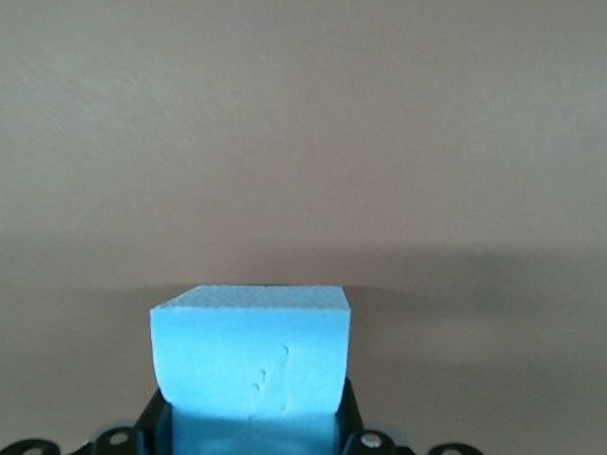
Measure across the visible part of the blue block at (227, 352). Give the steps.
Actual span ≈ 5.7 cm
Edge pixels: (153, 352), (347, 352)
Apparent span = 347 − 153 = 194 px
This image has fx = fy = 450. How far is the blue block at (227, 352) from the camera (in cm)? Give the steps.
Depth = focal length × actual span ÷ apparent span = 450 × 5.7 ÷ 194 = 13.2 cm
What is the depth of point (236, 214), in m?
0.202
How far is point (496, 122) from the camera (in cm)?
19.5
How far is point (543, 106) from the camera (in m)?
0.193
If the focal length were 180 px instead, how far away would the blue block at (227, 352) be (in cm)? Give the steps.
Depth = focal length × actual span ÷ apparent span = 180 × 5.7 ÷ 194 = 5.3 cm
